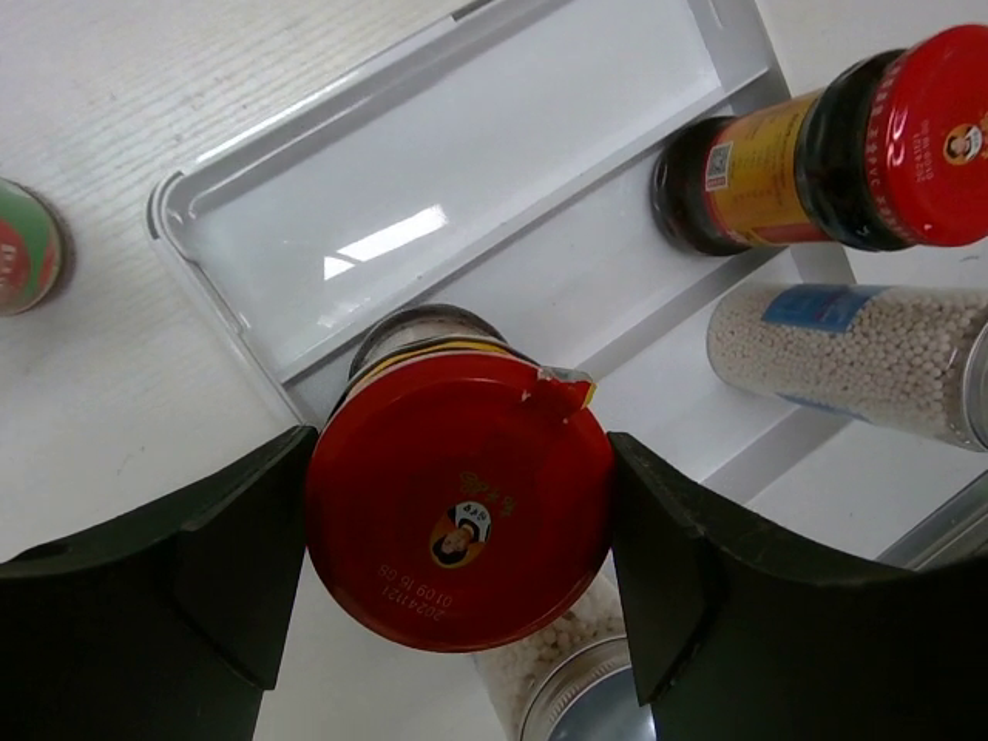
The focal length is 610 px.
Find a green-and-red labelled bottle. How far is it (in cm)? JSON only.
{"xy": [23, 249], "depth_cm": 20.2}
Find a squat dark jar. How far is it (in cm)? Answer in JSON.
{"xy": [459, 502], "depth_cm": 12.3}
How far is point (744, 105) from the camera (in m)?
0.30
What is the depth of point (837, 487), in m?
0.38
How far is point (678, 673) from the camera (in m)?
0.09
